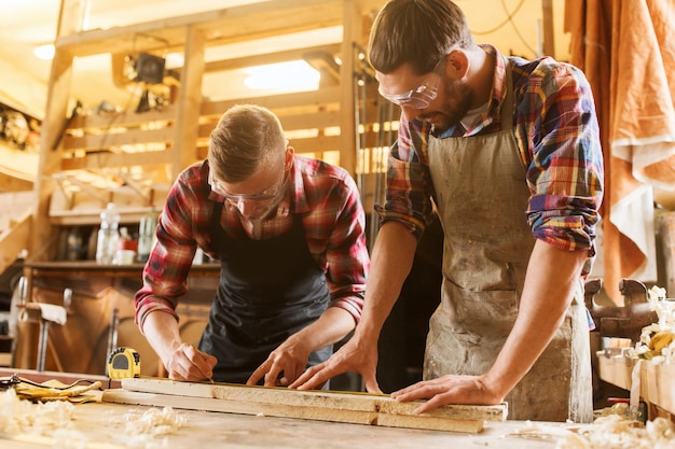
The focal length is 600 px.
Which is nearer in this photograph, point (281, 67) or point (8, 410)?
point (8, 410)

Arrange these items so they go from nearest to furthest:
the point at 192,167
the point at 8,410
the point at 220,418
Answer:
the point at 8,410 < the point at 220,418 < the point at 192,167

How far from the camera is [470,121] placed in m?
1.56

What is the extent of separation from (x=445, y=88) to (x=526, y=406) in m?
0.83

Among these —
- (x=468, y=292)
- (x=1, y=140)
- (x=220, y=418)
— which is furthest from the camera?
(x=1, y=140)

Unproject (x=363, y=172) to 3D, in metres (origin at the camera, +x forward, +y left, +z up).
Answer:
(3.49, -0.15, 0.30)

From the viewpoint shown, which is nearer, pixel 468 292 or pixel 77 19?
pixel 468 292

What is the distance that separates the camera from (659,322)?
134 centimetres

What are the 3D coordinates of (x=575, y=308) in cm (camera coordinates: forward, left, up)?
(154, -62, -22)

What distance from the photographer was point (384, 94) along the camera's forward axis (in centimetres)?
146

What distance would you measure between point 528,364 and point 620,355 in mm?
807

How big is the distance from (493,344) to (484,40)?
4.00 metres

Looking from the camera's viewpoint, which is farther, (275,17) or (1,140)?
(1,140)

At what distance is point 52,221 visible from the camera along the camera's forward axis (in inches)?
180

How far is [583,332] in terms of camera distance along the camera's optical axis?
157 cm

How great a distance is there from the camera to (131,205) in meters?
4.39

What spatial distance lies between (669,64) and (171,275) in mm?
2019

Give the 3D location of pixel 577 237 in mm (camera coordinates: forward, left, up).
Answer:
(1241, -499, -27)

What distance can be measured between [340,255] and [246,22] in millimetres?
2679

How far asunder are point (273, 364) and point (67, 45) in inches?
158

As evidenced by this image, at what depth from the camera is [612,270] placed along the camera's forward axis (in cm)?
237

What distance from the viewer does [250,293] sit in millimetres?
2121

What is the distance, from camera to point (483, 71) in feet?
4.86
